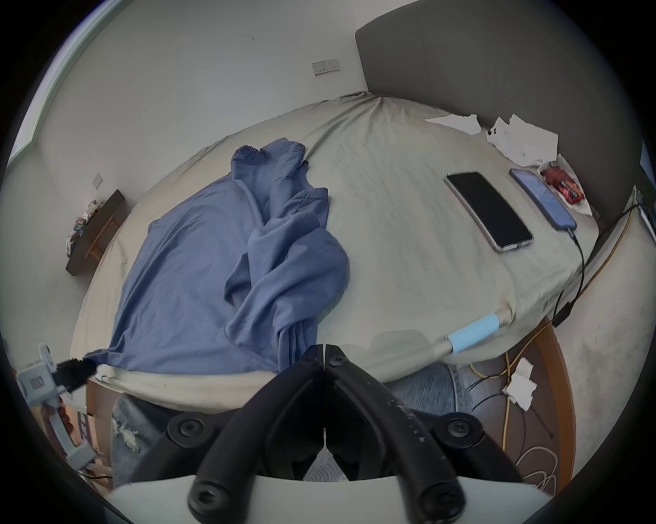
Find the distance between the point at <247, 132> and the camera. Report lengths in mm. 931 mm.
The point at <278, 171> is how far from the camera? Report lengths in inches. 14.0 in.
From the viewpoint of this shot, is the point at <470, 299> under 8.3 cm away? No.
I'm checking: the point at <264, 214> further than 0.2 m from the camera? Yes.
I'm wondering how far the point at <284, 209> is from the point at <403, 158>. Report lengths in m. 0.250 m.
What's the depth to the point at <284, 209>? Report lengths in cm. 25.3 cm.
